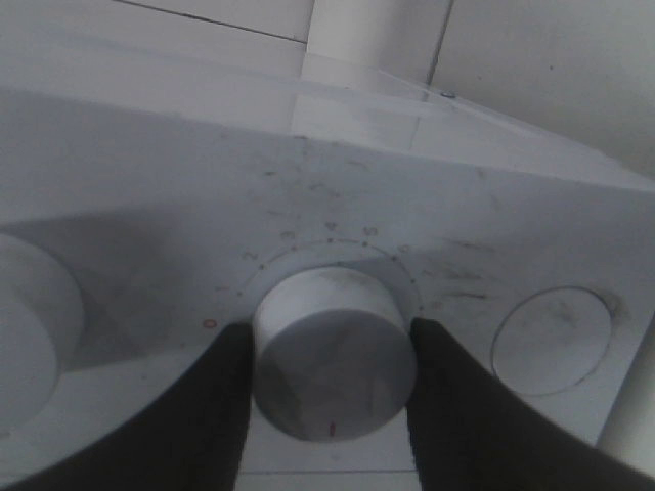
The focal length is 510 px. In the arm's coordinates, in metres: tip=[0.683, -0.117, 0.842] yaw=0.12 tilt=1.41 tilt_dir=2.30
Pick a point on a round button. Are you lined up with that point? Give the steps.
Round button: pixel (559, 343)
Going straight down, the gripper lands at: (328, 358)
Offset right in the picture: about 0.002 m
Offset up in the picture: about 0.010 m
Picture right, in the arm's axes = (cos(yaw), sin(yaw)) = (cos(0.12), sin(0.12)) = (0.993, 0.120)
Picture up, in the arm's axes = (-sin(yaw), cos(yaw)) = (-0.120, 0.993)
Move = offset right * picture right + offset up * picture up = 0.002 * (0.993, 0.120) + 0.010 * (-0.120, 0.993) = (0.001, 0.010) m
Target = tip + move = (0.683, -0.117) + (0.001, 0.010) = (0.684, -0.107) m
Distance to move = sqrt(0.001^2 + 0.010^2) = 0.010 m
Lined up (within 0.02 m)? 0.010 < 0.02, so yes
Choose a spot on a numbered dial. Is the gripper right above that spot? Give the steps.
Numbered dial: pixel (333, 308)
Going straight down, the gripper lands at: (328, 358)
Offset right in the picture: about 0.020 m
Offset up in the picture: about 0.003 m
Picture right, in the arm's axes = (cos(yaw), sin(yaw)) = (cos(0.12), sin(0.12)) = (0.993, 0.120)
Picture up, in the arm's axes = (-sin(yaw), cos(yaw)) = (-0.120, 0.993)
Move = offset right * picture right + offset up * picture up = 0.020 * (0.993, 0.120) + 0.003 * (-0.120, 0.993) = (0.019, 0.005) m
Target = tip + move = (0.683, -0.117) + (0.019, 0.005) = (0.702, -0.112) m
Distance to move = sqrt(0.019^2 + 0.005^2) = 0.01965 m
Lined up (within 0.02 m)? 0.01965 < 0.02, so yes
